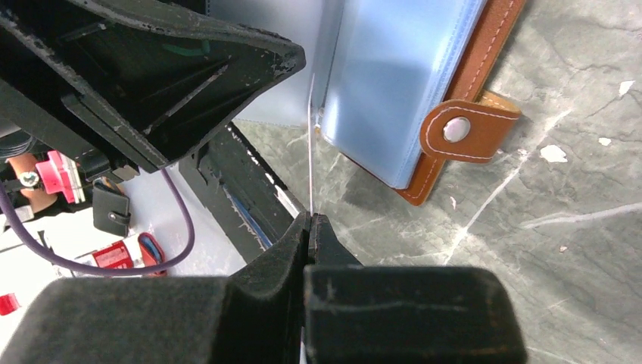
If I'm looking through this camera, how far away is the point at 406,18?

It's about 13.4 cm away.

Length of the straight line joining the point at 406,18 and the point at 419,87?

Around 2.8 cm, point to point.

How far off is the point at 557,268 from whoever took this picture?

Approximately 13.2 cm.

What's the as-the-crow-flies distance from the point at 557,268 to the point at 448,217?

Estimated: 4.8 cm.

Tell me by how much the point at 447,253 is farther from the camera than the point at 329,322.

It's 13.5 cm farther away.

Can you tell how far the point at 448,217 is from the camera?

The point at 448,217 sits about 16.0 cm away.

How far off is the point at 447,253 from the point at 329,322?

That's roughly 15.0 cm.

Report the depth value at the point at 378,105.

It's 15.6 cm away.

